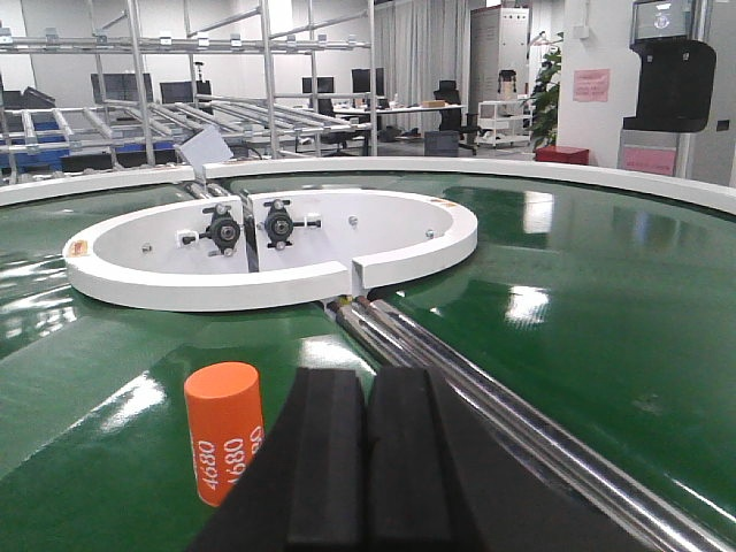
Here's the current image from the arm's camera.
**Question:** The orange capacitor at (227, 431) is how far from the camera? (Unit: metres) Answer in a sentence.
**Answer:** I'd say 0.336 meters.

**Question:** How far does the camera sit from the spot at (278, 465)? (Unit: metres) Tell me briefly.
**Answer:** Looks like 0.089 meters.

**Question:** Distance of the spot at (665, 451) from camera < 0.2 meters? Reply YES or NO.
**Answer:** NO

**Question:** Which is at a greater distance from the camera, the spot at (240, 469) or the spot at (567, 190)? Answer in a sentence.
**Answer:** That would be the spot at (567, 190).

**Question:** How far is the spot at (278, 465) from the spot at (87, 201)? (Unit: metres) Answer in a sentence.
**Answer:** I'd say 1.400 meters.

